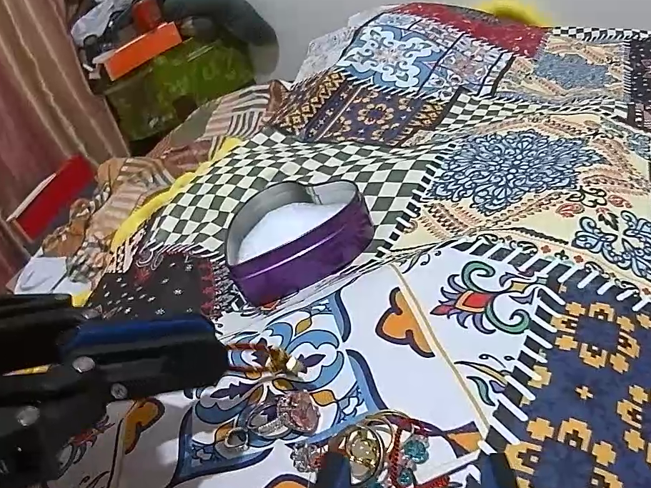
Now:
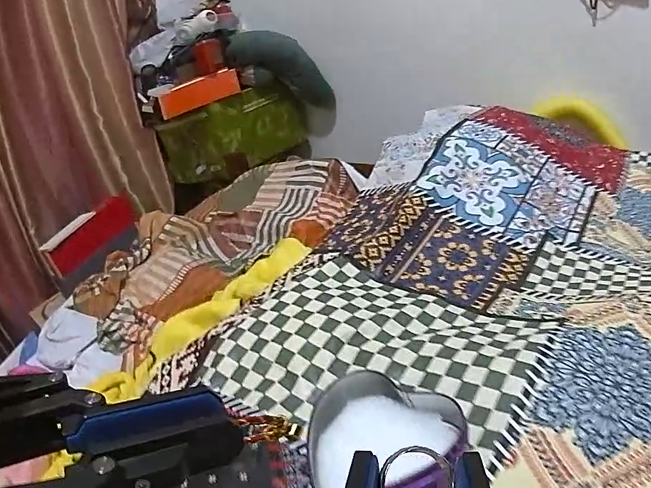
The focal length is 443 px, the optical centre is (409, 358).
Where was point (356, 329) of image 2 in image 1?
[278, 169]
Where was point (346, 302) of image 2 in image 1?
[271, 155]
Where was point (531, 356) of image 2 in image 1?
[431, 156]
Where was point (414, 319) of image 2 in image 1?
[331, 157]
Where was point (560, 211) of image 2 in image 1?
[475, 72]
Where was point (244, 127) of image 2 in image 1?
[190, 74]
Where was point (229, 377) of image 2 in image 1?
[171, 231]
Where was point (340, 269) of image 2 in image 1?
[268, 137]
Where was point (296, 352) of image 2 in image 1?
[226, 196]
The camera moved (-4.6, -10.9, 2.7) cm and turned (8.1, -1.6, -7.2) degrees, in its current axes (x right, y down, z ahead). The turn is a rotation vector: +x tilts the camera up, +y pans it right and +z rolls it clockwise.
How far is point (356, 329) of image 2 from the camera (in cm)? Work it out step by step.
In image 1: (278, 169)
Lens distortion: too large to triangulate
Estimated depth ≈ 36.6 cm
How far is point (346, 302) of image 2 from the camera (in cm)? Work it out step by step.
In image 1: (271, 155)
Lens distortion: too large to triangulate
Estimated depth ≈ 39.3 cm
